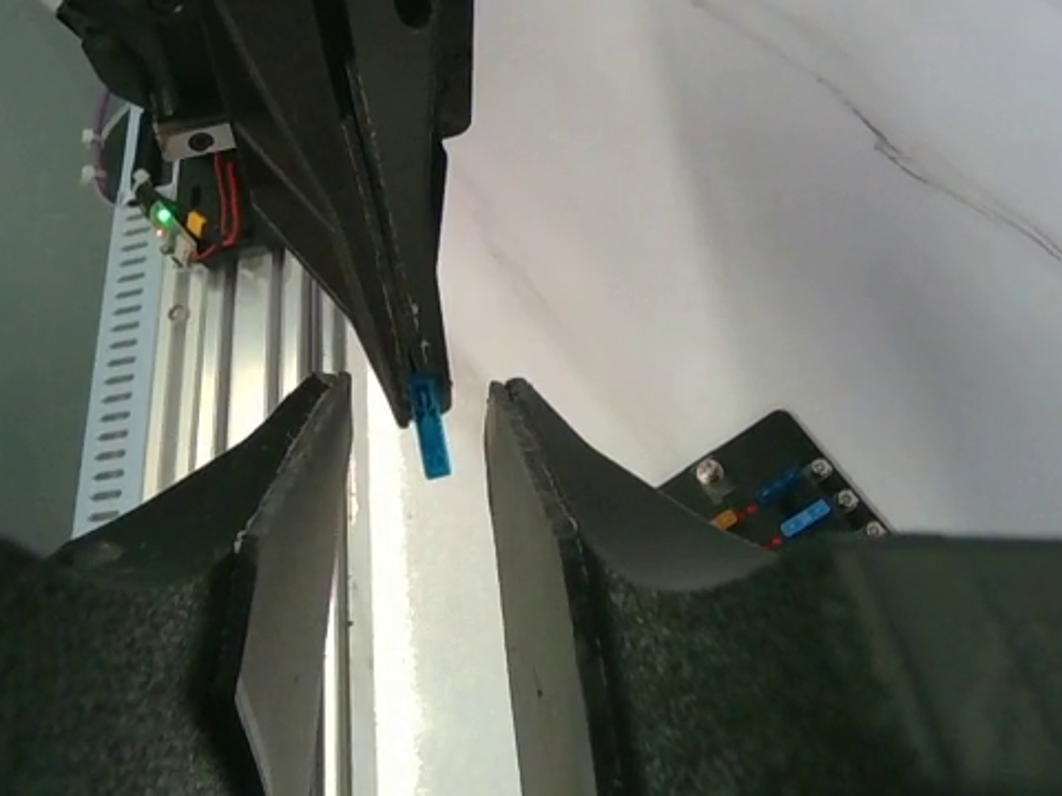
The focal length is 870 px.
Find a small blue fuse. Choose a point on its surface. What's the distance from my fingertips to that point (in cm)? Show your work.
Where the fingertips would meet: at (400, 394), depth ≈ 14.9 cm
Small blue fuse: at (423, 394), depth ≈ 17.3 cm
Ahead = object depth − fingertip depth = 17.3 − 14.9 = 2.4 cm
Right of the fingertips ≈ 0.4 cm
Down from the fingertips ≈ 0.3 cm
Total distance = √(ahead² + right² + down²) = √(2.4² + 0.4² + 0.3²) = 2.5 cm
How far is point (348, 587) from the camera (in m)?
0.40
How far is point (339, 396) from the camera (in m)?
0.13
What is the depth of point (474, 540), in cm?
38.8
